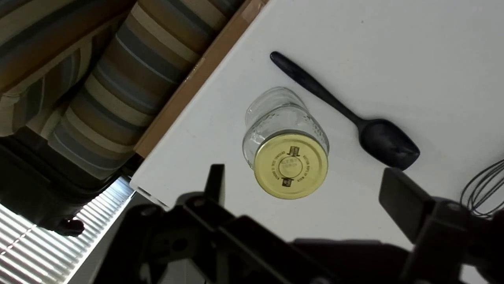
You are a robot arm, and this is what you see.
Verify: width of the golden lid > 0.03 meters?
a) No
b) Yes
b) Yes

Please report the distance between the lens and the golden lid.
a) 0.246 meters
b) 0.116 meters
a) 0.246 meters

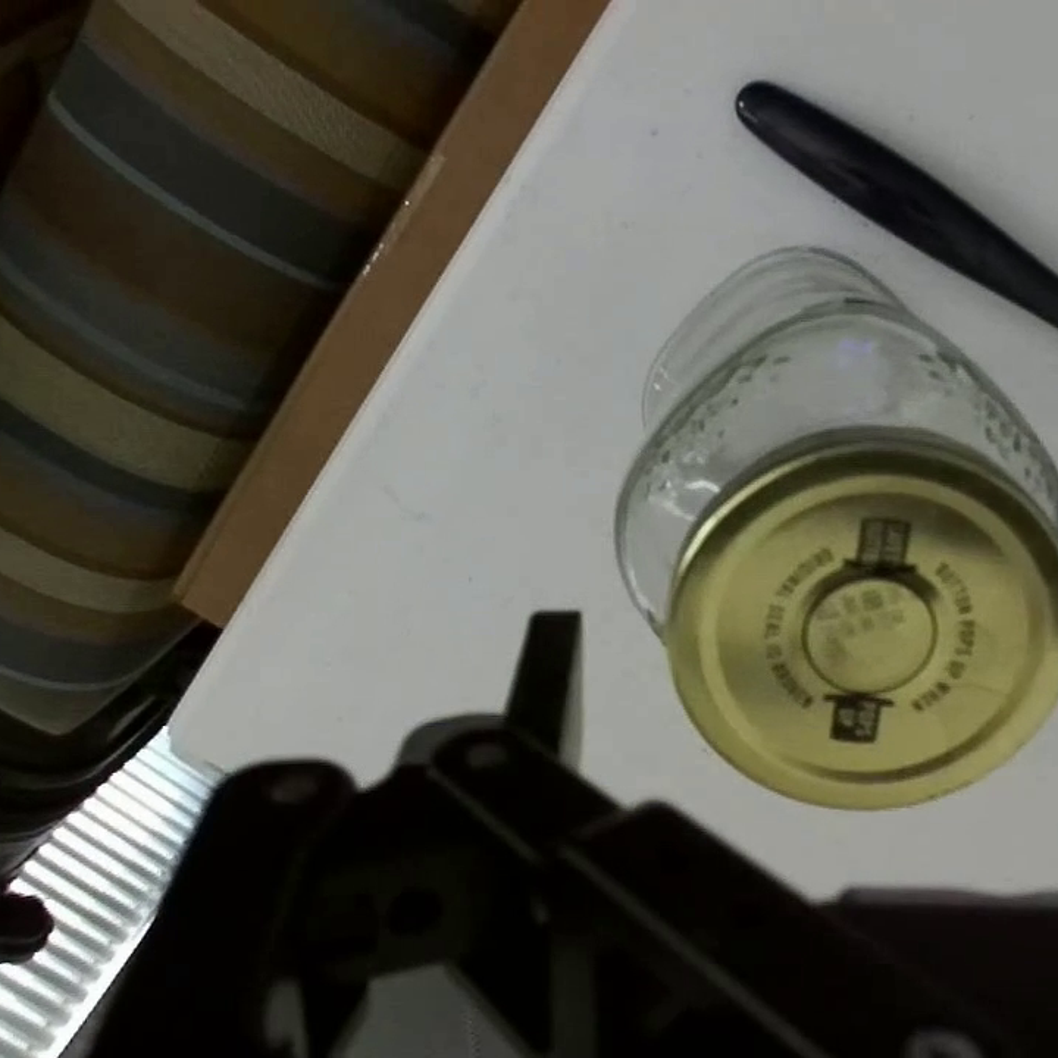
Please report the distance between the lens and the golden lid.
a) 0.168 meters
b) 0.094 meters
a) 0.168 meters

